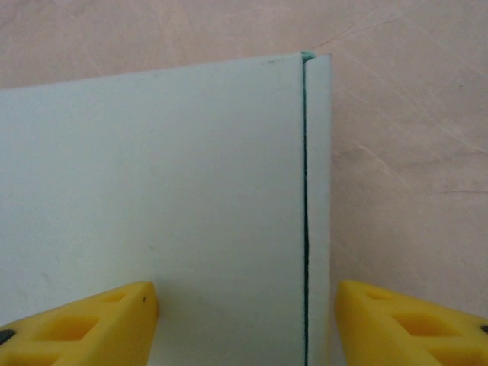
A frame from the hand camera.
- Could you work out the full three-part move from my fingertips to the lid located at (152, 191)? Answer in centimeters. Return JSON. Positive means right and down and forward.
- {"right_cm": -2.8, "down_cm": -3.1, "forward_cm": 1.2}
